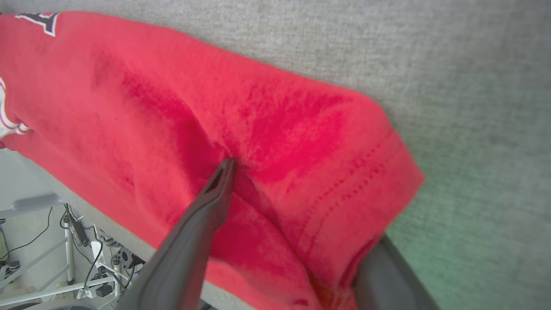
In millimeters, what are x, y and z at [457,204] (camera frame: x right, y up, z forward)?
(59, -16, 65)

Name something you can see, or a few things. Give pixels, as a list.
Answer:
- garment [280, 129]
- rack [70, 265]

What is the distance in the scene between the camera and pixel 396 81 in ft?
0.212

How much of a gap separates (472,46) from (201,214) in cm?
9.6

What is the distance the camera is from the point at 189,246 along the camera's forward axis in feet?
0.211

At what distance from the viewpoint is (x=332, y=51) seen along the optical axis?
7.0 cm

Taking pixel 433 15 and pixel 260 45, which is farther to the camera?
pixel 260 45

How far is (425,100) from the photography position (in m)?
0.062

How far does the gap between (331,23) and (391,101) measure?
3.2cm

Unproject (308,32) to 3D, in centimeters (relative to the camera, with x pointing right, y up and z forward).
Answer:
(1.2, 4.1, 7.1)

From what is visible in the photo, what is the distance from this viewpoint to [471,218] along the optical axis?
64mm

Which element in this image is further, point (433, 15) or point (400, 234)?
point (400, 234)

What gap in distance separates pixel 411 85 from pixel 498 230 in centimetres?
5.3

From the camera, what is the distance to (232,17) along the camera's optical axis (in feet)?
0.268

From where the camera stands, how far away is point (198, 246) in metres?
0.066

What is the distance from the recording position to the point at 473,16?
0.169 feet

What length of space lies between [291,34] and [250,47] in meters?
0.018
